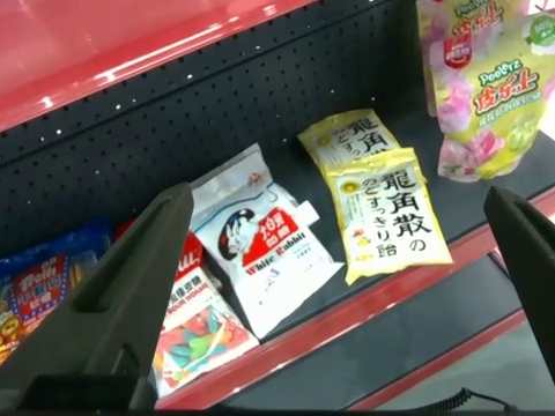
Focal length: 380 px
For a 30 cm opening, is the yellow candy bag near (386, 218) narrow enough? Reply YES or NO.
YES.
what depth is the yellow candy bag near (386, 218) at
The camera is 504 mm from the yellow candy bag near (386, 218).
